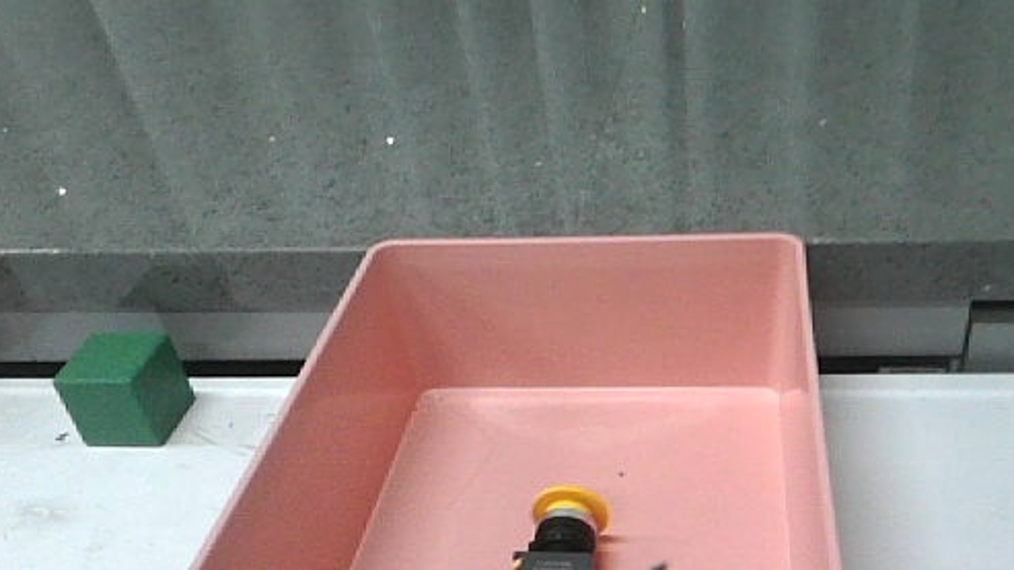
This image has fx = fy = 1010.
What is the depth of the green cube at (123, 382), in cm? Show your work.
Real size ≈ 6.5 cm
Opposite edges: (123, 334), (123, 445)
Size in pixels = 445 - 334 = 111 px
Distance from the camera = focal length * real size / size in pixels = 1010 * 6.5 / 111 = 59.1 cm
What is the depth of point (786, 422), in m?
0.546
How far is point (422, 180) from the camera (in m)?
0.645
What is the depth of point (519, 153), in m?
0.668
